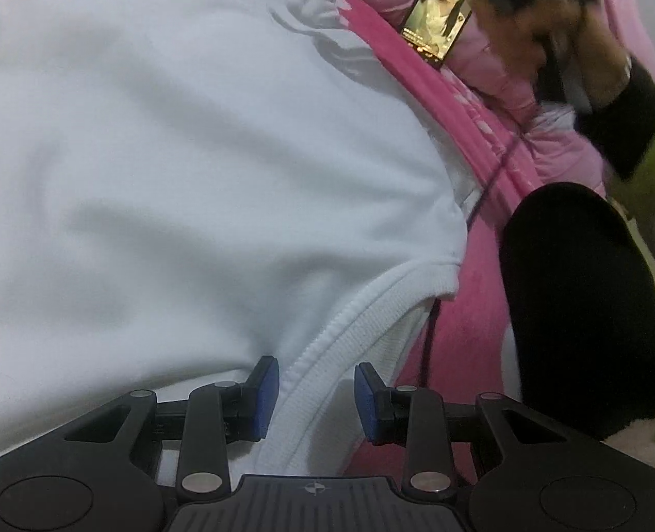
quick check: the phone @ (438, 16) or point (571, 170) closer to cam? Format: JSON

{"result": "phone @ (438, 16)"}

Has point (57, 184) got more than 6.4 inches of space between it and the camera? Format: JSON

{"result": false}

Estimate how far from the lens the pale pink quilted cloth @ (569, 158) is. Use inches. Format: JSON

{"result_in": 20.6}

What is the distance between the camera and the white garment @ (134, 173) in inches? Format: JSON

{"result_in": 5.2}

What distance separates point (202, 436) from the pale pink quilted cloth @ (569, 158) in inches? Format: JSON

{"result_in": 25.7}

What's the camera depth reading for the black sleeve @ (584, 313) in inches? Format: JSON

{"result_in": 9.3}

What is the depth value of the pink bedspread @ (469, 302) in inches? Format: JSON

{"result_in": 9.6}

